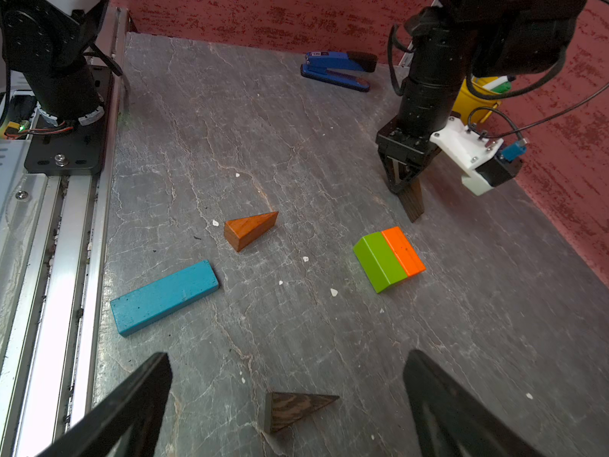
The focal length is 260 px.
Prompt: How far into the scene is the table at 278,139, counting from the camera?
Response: 40.8 centimetres

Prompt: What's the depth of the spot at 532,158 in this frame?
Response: 54.9 centimetres

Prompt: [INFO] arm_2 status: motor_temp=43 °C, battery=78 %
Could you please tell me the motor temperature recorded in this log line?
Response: The recorded motor temperature is 43 °C.

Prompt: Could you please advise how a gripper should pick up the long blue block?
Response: Grip it across its narrow sides.

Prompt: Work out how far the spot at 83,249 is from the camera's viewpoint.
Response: 24.2 centimetres

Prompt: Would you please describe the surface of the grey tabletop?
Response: It is mottled grey with thin, pale, crack-like veins and a few small white specks.

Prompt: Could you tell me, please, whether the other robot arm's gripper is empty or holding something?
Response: It is holding a dark wedge-shaped piece.

